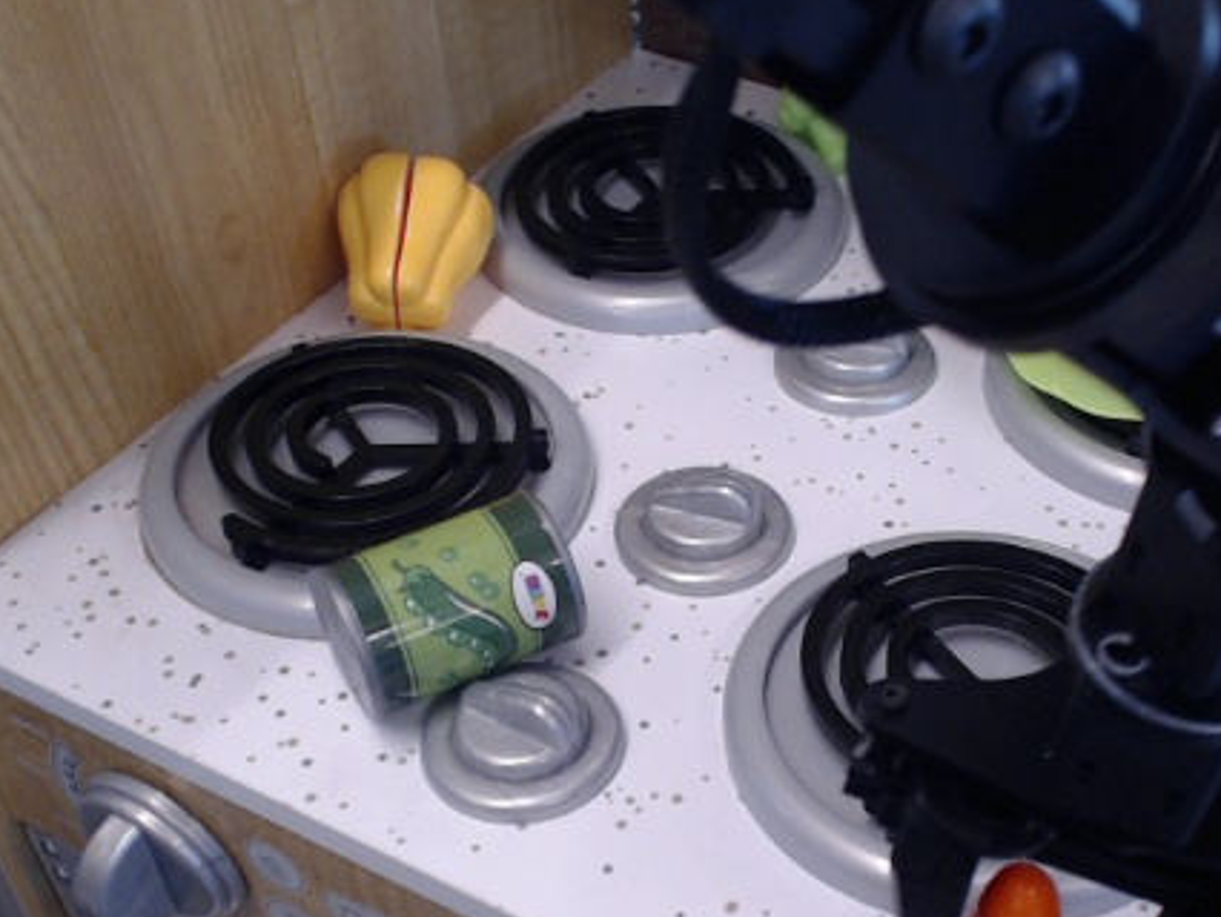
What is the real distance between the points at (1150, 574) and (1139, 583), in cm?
0.4
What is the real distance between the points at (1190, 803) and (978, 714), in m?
0.04
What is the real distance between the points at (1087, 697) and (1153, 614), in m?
0.02
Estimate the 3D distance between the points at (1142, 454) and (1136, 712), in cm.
4.1
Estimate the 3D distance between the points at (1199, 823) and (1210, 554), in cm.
7.0
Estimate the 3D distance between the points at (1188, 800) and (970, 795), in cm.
5.0
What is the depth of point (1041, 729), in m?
0.33
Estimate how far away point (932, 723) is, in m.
0.33
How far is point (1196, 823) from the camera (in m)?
0.31
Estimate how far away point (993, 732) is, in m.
0.33
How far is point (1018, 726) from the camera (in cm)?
32.8
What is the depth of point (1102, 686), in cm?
28.0
